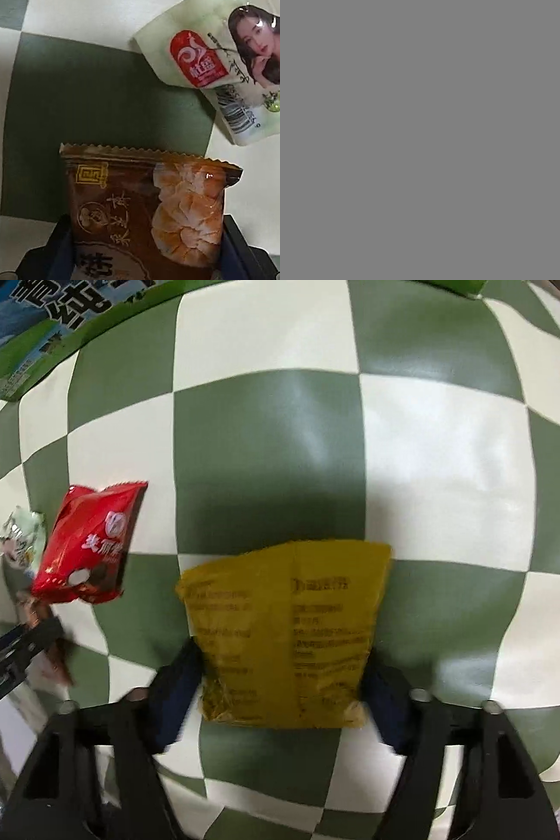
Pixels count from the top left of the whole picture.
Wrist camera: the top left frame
> Would the spot at pixel (240, 161) be more than 23 centimetres from the camera in this shot? Return a boolean.
false
> Please report the distance between the lens and the pale green packet near (241, 55). Roughly is fine.
9 centimetres
> please estimate depth for the brown snack packet near (146, 244)
Roughly is fine.
10 centimetres
> Is the spot at pixel (114, 205) further away from the camera than the spot at pixel (272, 231)? Return a boolean.
false
> Of the two, the spot at pixel (249, 226) and the spot at pixel (35, 35), which is closest to the camera?
the spot at pixel (35, 35)
